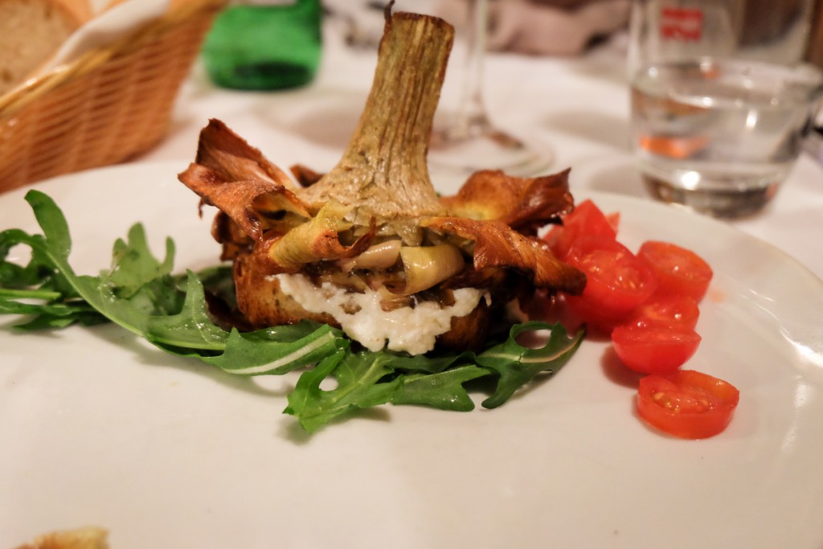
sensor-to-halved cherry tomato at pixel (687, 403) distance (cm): 25.7
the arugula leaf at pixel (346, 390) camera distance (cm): 26.5
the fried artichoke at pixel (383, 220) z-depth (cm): 28.2
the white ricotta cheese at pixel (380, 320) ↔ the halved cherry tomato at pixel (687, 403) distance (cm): 7.5
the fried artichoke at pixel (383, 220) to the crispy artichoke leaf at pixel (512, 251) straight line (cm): 3.3
